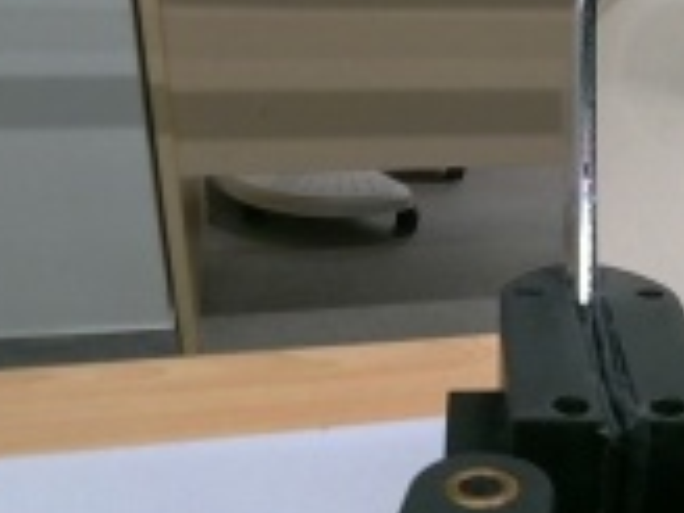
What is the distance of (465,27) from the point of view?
1.331m

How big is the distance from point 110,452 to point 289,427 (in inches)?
3.02

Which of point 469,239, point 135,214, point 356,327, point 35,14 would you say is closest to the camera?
point 35,14

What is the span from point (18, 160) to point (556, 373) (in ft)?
4.418

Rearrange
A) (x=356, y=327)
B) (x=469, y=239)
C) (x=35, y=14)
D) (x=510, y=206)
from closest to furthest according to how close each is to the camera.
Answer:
(x=35, y=14) → (x=356, y=327) → (x=469, y=239) → (x=510, y=206)

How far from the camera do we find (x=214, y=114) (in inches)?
54.14

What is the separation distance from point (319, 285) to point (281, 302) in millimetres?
96

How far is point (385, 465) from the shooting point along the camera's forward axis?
364 millimetres

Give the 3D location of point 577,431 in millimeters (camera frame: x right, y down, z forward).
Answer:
(21, 15, 77)

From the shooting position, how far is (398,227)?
1972 millimetres

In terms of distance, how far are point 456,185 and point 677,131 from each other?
2055mm

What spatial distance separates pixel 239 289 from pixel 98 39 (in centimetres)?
59.6

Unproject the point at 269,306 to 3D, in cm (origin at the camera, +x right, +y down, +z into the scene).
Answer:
(-12.6, 9.2, 168.6)

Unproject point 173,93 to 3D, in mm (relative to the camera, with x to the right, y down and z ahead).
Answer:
(-235, -232, 1355)

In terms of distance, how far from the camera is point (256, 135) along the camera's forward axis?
54.88 inches

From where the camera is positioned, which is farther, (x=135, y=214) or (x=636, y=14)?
(x=135, y=214)

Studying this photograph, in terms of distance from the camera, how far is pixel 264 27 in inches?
51.82

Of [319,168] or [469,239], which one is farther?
[469,239]

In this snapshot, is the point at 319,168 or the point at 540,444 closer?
the point at 540,444

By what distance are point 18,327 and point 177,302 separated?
0.236 metres

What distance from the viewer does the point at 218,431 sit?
41.1 cm

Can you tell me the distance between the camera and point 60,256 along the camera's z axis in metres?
1.413

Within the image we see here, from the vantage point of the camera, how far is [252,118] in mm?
1382
